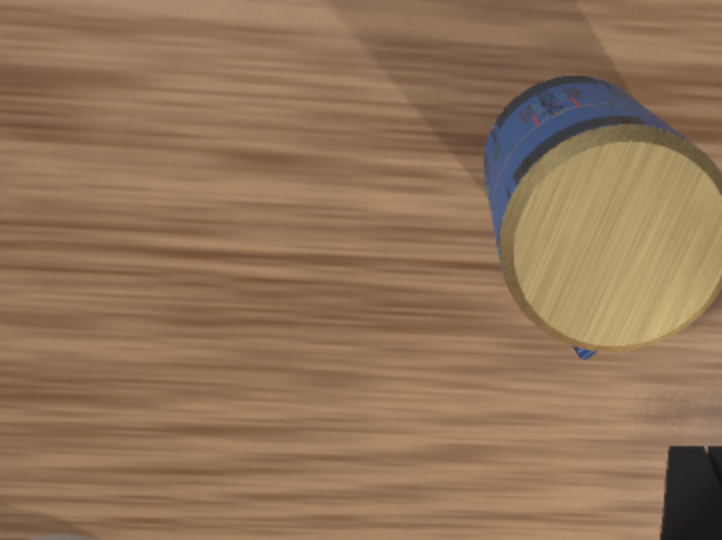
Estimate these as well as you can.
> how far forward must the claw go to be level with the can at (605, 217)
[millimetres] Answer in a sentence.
Depth-wise, along the approach, the can at (605, 217) lies in front of the fingers by 113 mm.
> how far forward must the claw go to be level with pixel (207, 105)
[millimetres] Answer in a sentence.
Depth-wise, along the approach, pixel (207, 105) lies in front of the fingers by 214 mm.
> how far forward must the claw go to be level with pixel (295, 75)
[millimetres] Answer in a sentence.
Depth-wise, along the approach, pixel (295, 75) lies in front of the fingers by 217 mm.
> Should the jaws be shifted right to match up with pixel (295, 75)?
No.
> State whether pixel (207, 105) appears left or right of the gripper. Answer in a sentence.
With respect to the fingers, pixel (207, 105) is located on the left.
